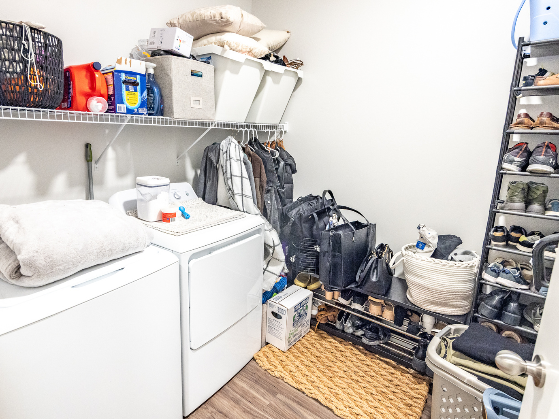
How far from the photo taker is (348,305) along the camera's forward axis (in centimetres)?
220

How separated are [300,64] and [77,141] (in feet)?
5.21

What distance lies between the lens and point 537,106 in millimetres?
1836

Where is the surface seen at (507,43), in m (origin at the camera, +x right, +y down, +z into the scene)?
(1.16, -0.86, 1.85)

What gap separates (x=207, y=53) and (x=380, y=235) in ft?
5.34

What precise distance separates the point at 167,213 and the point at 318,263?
1.03m

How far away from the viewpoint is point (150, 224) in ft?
5.17

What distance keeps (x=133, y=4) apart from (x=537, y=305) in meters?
2.64

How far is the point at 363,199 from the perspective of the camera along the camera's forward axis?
2405 millimetres

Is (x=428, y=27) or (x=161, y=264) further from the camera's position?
(x=428, y=27)

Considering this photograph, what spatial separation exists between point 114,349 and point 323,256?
1.29 metres

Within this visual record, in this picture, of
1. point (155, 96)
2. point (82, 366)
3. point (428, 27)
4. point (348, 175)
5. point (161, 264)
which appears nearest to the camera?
point (82, 366)

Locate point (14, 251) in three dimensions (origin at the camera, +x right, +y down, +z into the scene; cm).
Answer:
(-80, 13, 93)

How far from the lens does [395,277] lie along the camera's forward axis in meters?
2.34

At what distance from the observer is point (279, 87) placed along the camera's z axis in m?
2.33

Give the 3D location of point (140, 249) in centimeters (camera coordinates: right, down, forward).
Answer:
(-55, 16, 127)

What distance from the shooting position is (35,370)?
884mm

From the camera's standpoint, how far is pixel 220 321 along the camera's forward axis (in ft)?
5.45

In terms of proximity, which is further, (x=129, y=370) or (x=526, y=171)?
(x=526, y=171)

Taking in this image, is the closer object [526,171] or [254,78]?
[526,171]

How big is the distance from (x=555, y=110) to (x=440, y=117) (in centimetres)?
49

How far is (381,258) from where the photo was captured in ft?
6.85

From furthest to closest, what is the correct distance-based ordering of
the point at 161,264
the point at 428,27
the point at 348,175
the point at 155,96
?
1. the point at 348,175
2. the point at 428,27
3. the point at 155,96
4. the point at 161,264
